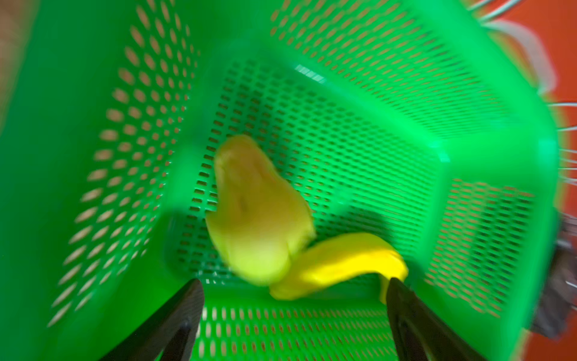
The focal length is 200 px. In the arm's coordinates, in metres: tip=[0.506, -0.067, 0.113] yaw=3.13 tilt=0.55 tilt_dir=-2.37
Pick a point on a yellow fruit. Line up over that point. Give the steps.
Yellow fruit: at (351, 254)
Going straight down, the gripper lands at: (265, 251)
Offset right in the image ≈ 0.086 m
Offset up in the image ≈ -0.026 m
Image right, in the arm's axes = (cos(yaw), sin(yaw)) = (cos(3.13), sin(3.13)) = (-1.000, 0.012)
Image up, in the arm's axes = (-sin(yaw), cos(yaw)) = (-0.012, -1.000)
Move = offset right * image right + offset up * image up = 0.086 * (-1.000, 0.012) + (-0.026) * (-0.012, -1.000) = (-0.086, 0.027) m
Target = tip + move = (0.506, -0.067) + (-0.086, 0.027) = (0.420, -0.040) m
Length of the move = sqrt((-0.086)^2 + 0.027^2) = 0.090 m
Already lined up (within 0.02 m)? 0.090 >= 0.02, so no
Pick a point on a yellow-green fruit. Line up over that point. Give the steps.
Yellow-green fruit: at (261, 228)
Going straight down, the gripper lands at: (265, 251)
Offset right in the image ≈ -0.001 m
Offset up in the image ≈ 0.014 m
Image right, in the arm's axes = (cos(yaw), sin(yaw)) = (cos(3.13), sin(3.13)) = (-1.000, 0.012)
Image up, in the arm's axes = (-sin(yaw), cos(yaw)) = (-0.012, -1.000)
Move = offset right * image right + offset up * image up = -0.001 * (-1.000, 0.012) + 0.014 * (-0.012, -1.000) = (0.001, -0.014) m
Target = tip + move = (0.506, -0.067) + (0.001, -0.014) = (0.507, -0.081) m
Length of the move = sqrt(0.001^2 + (-0.014)^2) = 0.014 m
Already lined up (within 0.02 m)? 0.014 < 0.02, so yes
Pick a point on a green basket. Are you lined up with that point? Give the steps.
Green basket: at (391, 113)
Going straight down, the gripper lands at: (265, 251)
Offset right in the image ≈ 0.157 m
Offset up in the image ≈ 0.101 m
Image right, in the arm's axes = (cos(yaw), sin(yaw)) = (cos(3.13), sin(3.13)) = (-1.000, 0.012)
Image up, in the arm's axes = (-sin(yaw), cos(yaw)) = (-0.012, -1.000)
Move = offset right * image right + offset up * image up = 0.157 * (-1.000, 0.012) + 0.101 * (-0.012, -1.000) = (-0.158, -0.099) m
Target = tip + move = (0.506, -0.067) + (-0.158, -0.099) = (0.348, -0.166) m
Length of the move = sqrt((-0.158)^2 + (-0.099)^2) = 0.186 m
Lined up (within 0.02 m)? 0.186 >= 0.02, so no
